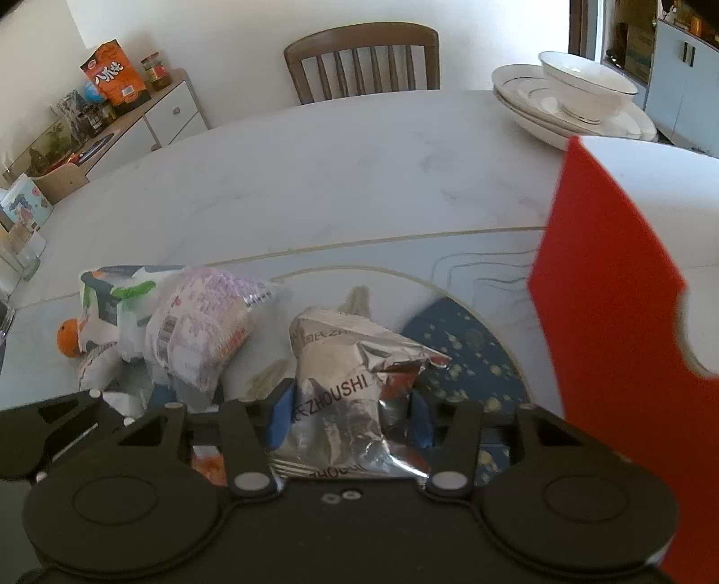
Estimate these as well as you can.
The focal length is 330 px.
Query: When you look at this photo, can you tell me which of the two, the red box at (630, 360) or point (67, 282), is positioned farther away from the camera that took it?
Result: Point (67, 282) is further away.
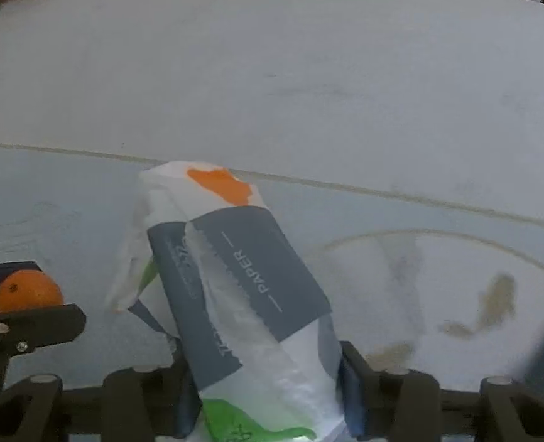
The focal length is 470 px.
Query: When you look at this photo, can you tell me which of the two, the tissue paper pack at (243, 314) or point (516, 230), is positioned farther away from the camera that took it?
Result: Point (516, 230) is further away.
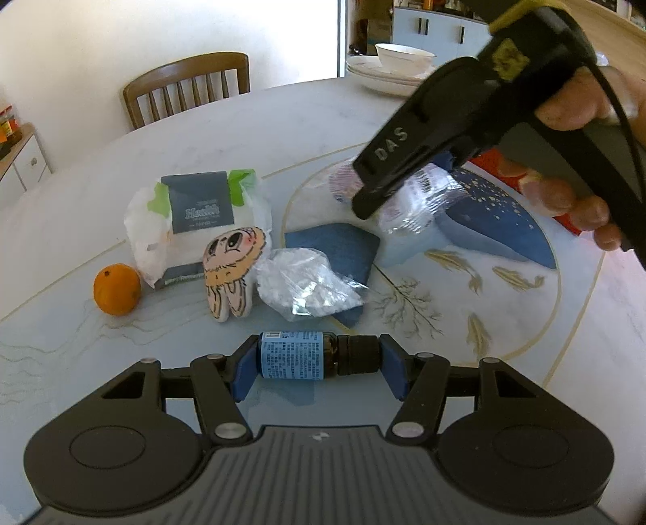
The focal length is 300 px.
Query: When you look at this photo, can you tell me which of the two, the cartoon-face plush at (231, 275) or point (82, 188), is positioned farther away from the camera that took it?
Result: Point (82, 188) is further away.
